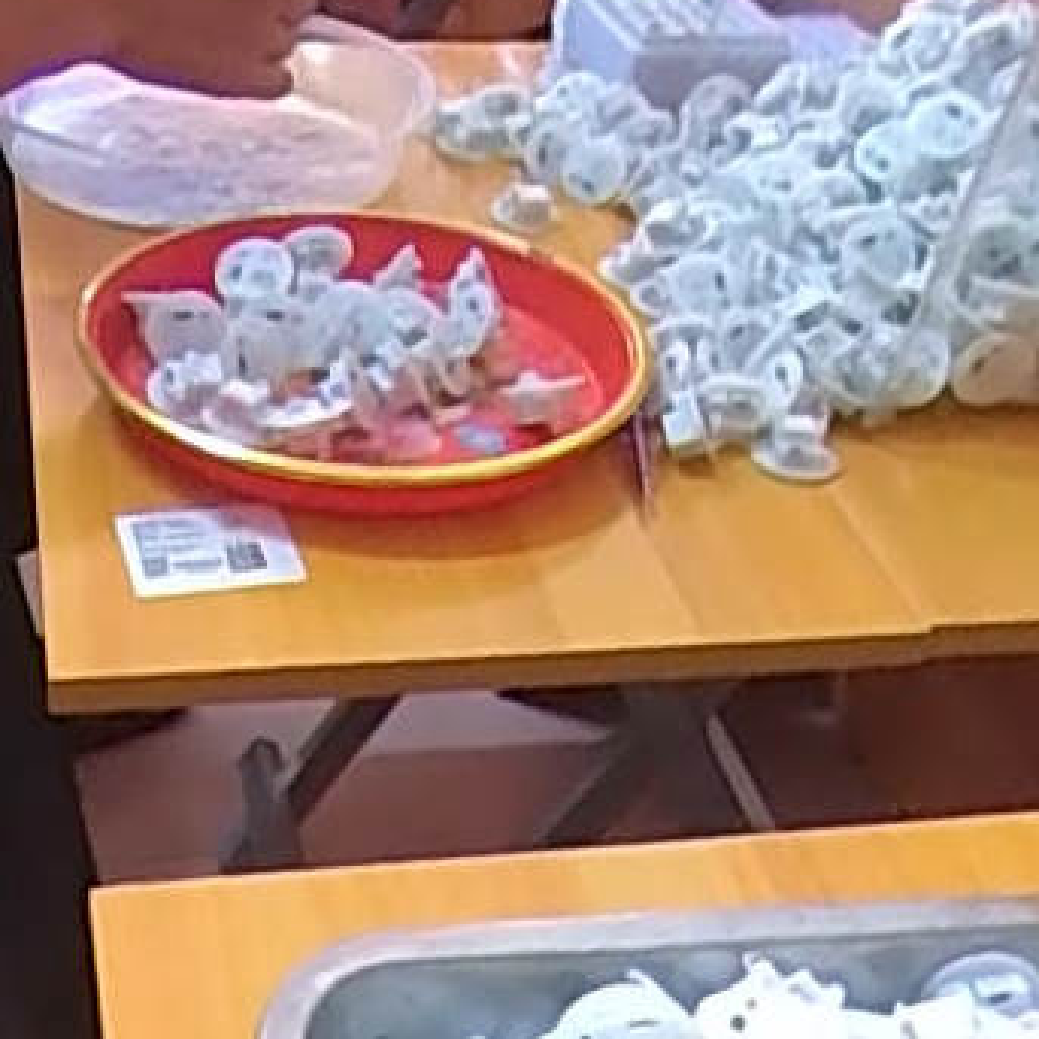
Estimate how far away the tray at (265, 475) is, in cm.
71.2
